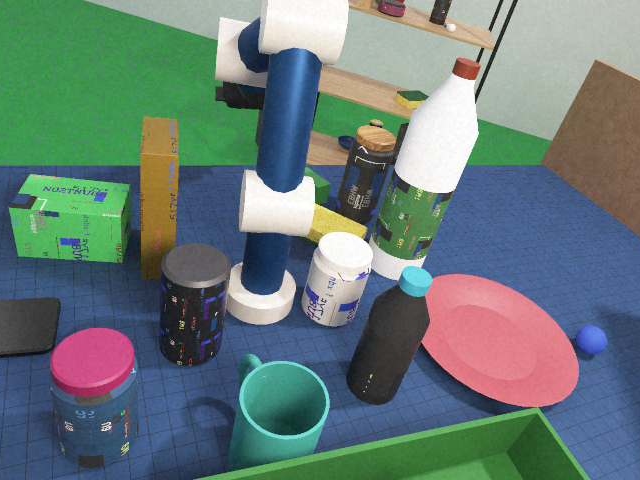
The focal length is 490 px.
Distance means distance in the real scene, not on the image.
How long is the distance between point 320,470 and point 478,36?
1.529 meters

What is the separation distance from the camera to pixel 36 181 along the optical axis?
0.608m

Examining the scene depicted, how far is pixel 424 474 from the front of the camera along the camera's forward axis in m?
0.477

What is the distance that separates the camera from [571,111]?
1134 mm

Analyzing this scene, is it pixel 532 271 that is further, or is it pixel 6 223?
pixel 532 271

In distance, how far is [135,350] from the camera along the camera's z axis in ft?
1.735

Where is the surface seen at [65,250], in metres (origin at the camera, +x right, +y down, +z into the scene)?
(-0.310, 0.013, 0.606)

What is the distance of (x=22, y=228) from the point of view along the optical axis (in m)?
0.579

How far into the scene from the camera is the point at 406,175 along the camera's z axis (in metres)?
0.632

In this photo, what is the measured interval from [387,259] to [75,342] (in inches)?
16.97

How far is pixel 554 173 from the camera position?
118.6cm

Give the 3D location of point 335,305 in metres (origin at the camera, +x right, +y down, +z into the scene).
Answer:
(0.019, 0.079, 0.586)

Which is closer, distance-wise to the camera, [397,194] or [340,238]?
[340,238]

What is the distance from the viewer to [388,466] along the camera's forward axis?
17.39 inches

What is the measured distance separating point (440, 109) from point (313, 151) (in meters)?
1.357

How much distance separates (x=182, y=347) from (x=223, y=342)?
0.066 m

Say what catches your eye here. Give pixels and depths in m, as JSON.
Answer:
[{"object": "bottle", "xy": [390, 338], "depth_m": 0.474}, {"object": "ball", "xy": [591, 340], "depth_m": 0.651}, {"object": "box", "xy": [71, 219], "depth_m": 0.580}]
